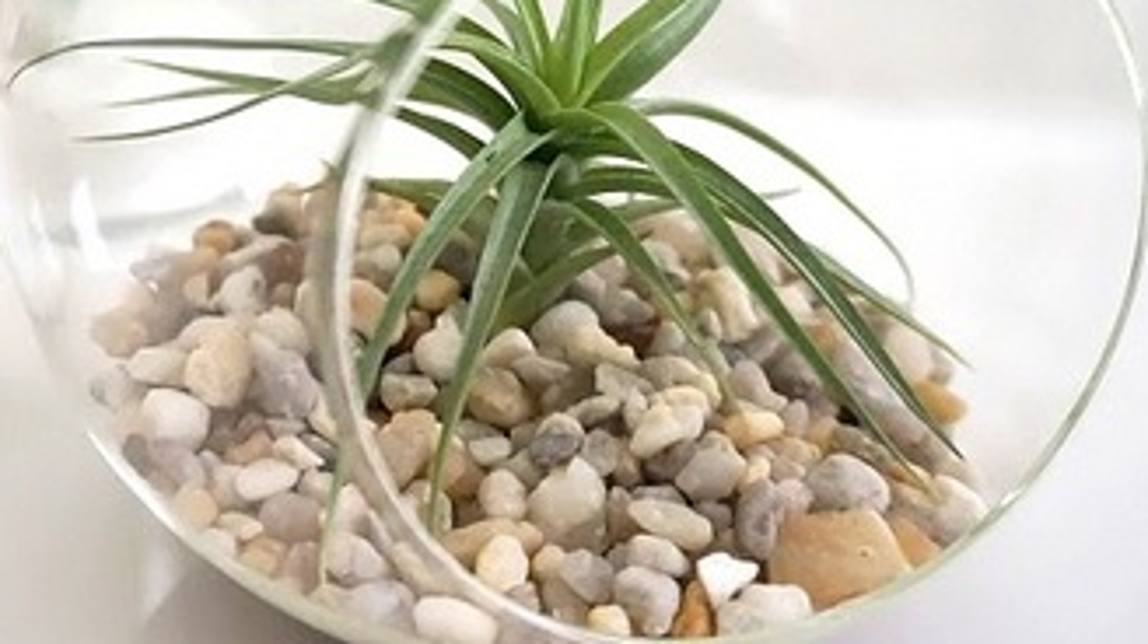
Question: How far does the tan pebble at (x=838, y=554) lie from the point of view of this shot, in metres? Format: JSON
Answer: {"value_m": 0.232}

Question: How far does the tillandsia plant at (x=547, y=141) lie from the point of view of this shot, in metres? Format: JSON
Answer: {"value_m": 0.244}

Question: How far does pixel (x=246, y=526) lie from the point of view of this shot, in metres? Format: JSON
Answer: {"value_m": 0.235}

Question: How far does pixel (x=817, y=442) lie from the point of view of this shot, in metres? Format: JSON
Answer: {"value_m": 0.246}

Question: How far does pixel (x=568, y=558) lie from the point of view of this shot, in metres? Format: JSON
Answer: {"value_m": 0.230}

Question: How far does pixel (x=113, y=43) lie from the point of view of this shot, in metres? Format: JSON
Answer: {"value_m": 0.268}

